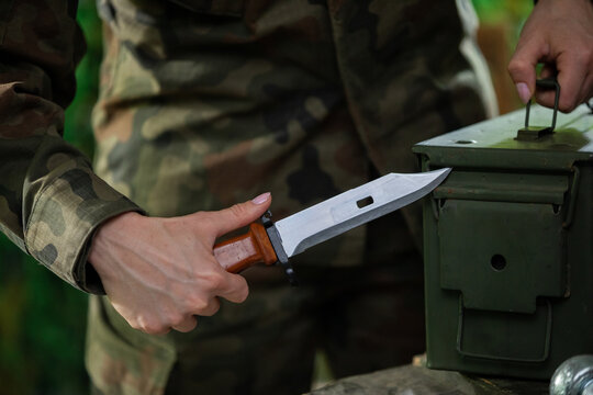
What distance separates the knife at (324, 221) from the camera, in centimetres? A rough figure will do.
108 cm

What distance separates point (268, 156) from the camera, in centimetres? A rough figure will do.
133 cm

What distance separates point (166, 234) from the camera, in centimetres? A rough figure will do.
107 cm

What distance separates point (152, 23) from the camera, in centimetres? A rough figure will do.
130 cm

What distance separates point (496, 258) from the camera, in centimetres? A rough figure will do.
110 cm

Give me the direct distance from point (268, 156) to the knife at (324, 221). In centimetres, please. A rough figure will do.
27 cm

